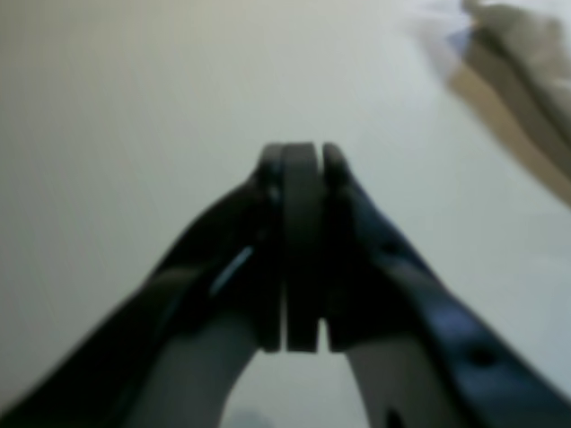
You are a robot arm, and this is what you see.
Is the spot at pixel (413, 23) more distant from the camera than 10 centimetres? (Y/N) Y
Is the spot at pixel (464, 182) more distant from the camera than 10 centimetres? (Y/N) Y
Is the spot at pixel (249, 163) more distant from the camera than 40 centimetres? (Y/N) N
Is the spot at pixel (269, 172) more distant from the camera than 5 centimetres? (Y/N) Y
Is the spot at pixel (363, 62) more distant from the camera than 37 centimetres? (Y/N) N
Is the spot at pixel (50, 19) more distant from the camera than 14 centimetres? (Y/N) Y
